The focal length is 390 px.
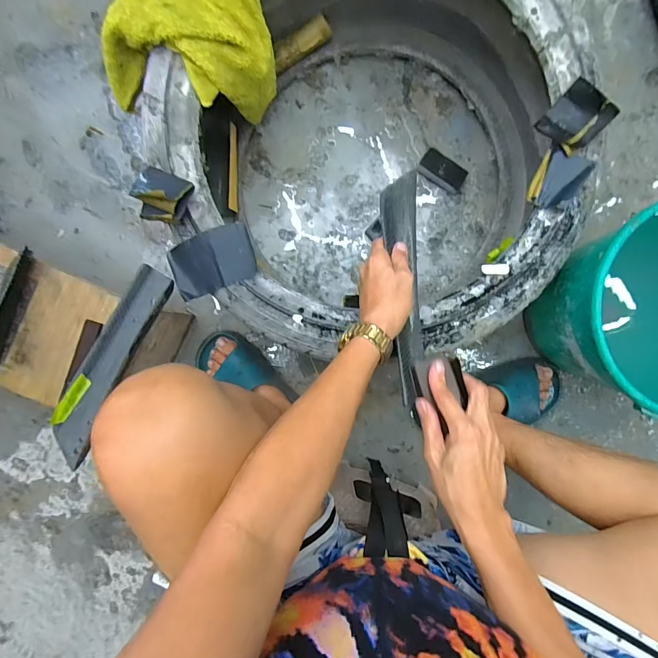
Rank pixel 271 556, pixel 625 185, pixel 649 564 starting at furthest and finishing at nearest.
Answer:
pixel 625 185
pixel 649 564
pixel 271 556

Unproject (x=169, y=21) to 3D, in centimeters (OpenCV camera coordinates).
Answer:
(-17.5, -34.3, 46.5)

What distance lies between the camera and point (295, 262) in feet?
2.398

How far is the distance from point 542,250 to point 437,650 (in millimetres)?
431

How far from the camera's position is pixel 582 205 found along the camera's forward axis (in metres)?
0.466

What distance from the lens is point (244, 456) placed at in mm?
303

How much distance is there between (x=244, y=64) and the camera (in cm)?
50.6

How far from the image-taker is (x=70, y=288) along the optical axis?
21.95 inches

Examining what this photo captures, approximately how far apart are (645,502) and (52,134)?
3.376 ft

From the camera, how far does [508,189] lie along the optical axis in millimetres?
668

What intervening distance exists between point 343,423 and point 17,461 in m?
0.732

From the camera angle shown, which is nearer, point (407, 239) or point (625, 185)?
point (407, 239)

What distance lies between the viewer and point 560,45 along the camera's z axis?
0.464m

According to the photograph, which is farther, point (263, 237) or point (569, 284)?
point (263, 237)

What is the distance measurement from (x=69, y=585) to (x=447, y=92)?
3.776 feet

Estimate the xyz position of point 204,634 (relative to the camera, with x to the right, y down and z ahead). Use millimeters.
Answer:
(-64, 160, 204)

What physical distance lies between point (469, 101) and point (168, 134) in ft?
1.645

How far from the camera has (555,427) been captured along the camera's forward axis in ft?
2.243

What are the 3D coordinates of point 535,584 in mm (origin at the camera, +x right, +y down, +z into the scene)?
(184, 226, 320)

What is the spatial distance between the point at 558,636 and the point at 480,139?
2.346 feet

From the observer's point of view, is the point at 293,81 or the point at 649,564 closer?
the point at 649,564

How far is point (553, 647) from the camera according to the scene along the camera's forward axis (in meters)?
0.293

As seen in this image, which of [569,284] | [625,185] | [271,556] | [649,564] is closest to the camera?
[271,556]
